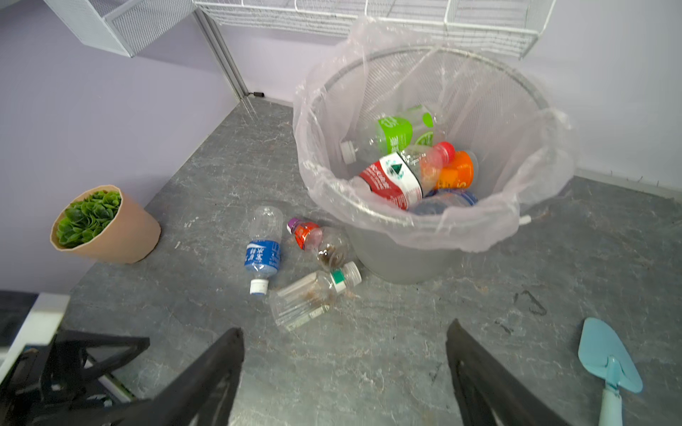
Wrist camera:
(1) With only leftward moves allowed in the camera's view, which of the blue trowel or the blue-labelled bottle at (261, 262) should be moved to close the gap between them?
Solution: the blue trowel
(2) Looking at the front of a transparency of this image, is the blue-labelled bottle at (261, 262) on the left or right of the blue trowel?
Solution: left
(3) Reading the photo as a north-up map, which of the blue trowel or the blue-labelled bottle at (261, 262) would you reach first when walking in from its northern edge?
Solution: the blue-labelled bottle
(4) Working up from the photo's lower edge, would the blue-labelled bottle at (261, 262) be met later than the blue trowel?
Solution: yes
